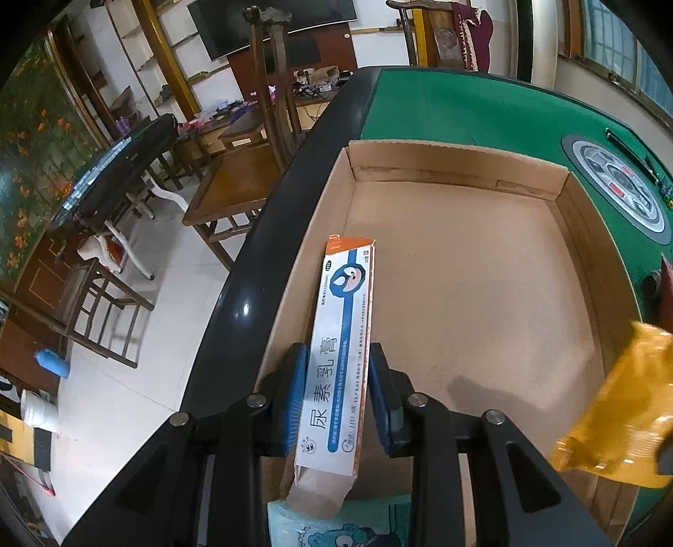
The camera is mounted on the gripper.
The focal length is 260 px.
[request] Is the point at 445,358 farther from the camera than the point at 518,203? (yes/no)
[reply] No
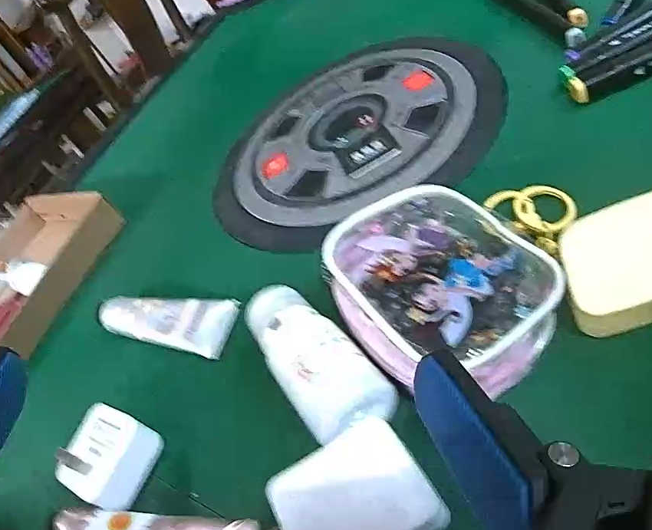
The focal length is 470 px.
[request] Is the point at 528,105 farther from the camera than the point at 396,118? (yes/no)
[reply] No
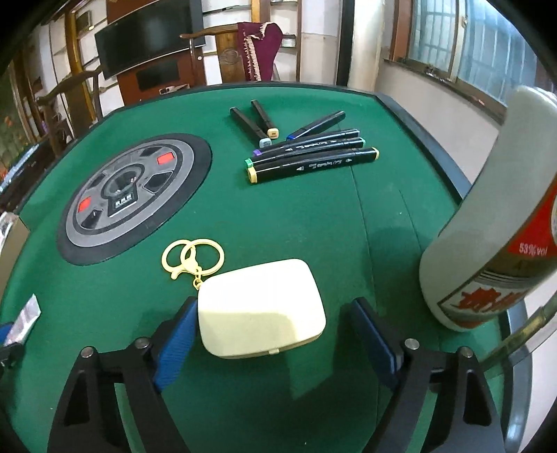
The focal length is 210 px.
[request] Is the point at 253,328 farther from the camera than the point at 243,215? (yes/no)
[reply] No
